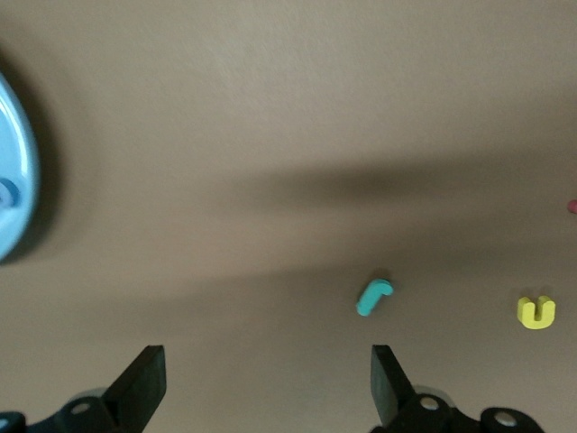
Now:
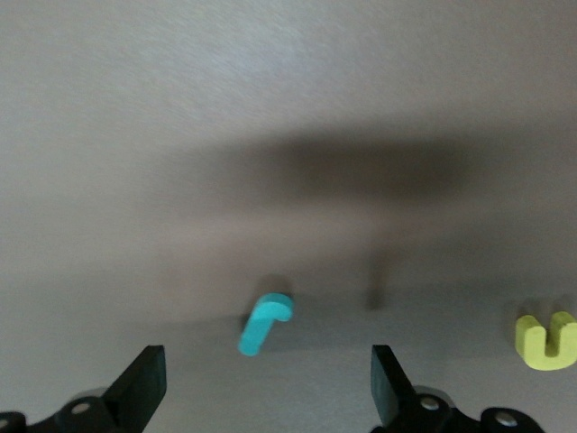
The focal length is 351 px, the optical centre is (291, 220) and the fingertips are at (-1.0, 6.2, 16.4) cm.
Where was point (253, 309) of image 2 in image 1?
[367, 287]
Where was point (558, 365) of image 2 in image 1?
[542, 326]
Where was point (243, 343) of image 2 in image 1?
[361, 307]
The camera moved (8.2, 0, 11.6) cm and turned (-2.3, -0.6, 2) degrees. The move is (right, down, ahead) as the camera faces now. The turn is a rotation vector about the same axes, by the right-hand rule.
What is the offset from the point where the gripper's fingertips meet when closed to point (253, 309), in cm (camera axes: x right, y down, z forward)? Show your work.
Match in image 1: (367, 287)
Lens distortion: small
Without the rotation = (367, 287) rotated by (2.3, 0.6, -2) degrees = (372, 270)
Parallax in x = 372 - 253 = 119 px
Pixels from centre = 372 - 291 = 81 px
Depth = (focal length * move right - pixels from centre * move ahead) / parallax = (351 * 8.2 - 81 * 11.6) / 119 = (2878.2 - 939.6) / 119 = 1938.6 / 119 = 16.3 cm
Right of the camera = (x - centre x) * depth / focal length = (253 - 291) * 16.3 / 351 = -1.8 cm
Down from the camera = (y - centre y) * depth / focal length = (309 - 220) * 16.3 / 351 = 4.1 cm
From the fingertips = (right, down, depth) - fingertips = (-1.8, 4.1, 16.3) - (-1.0, 6.2, 16.4) = (-0.8, -2.1, -0.1) cm
Between the fingers? no
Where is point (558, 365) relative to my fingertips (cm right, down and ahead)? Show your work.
Match in image 1: (542, 326)
Lens distortion: small
Without the rotation = (542, 326) rotated by (2.3, 0.6, -2) degrees = (548, 303)
Parallax in y = 303 - 365 = -62 px
Pixels from centre = 303 - 220 = 83 px
Depth = (focal length * move down - pixels from centre * move ahead) / parallax = (351 * 0 - 83 * 11.6) / (-62) = (0 - 962.8) / (-62) = -962.8 / (-62) = 15.5 cm
Right of the camera = (x - centre x) * depth / focal length = (558 - 291) * 15.5 / 351 = 11.8 cm
Down from the camera = (y - centre y) * depth / focal length = (365 - 220) * 15.5 / 351 = 6.4 cm
From the fingertips = (right, down, depth) - fingertips = (11.8, 6.4, 15.5) - (-1.0, 6.2, 16.4) = (12.8, 0.2, -0.9) cm
Between the fingers? no
